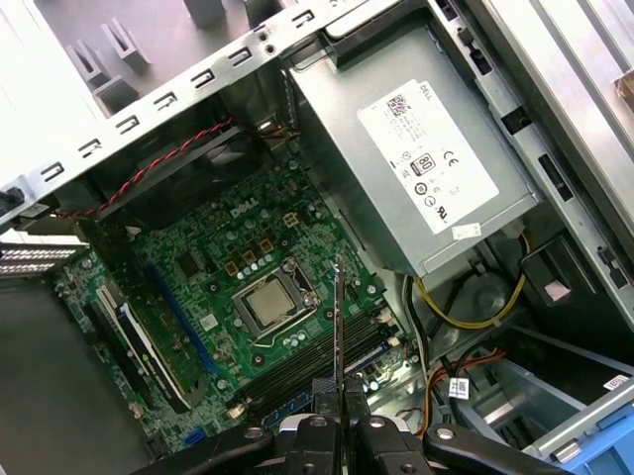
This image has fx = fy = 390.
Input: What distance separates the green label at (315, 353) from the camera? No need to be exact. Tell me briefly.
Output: I don't see the green label anywhere in the frame.
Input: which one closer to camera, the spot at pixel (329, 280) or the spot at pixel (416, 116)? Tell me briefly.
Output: That's the spot at pixel (416, 116).
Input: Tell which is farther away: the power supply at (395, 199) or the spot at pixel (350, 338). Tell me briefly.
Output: The spot at pixel (350, 338), by depth.
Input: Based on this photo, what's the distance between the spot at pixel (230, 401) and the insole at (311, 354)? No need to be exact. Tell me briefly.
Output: I don't see the insole anywhere in the frame.
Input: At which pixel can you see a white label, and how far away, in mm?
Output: (426, 158), 212 millimetres
